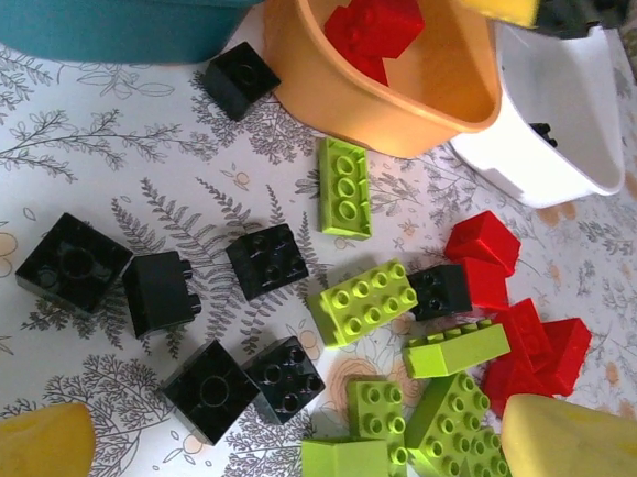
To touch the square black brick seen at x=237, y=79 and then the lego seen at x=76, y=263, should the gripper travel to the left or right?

left

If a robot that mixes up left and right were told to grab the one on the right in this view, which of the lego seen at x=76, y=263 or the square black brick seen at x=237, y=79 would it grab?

the lego

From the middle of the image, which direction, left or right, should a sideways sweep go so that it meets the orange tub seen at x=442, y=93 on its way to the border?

right

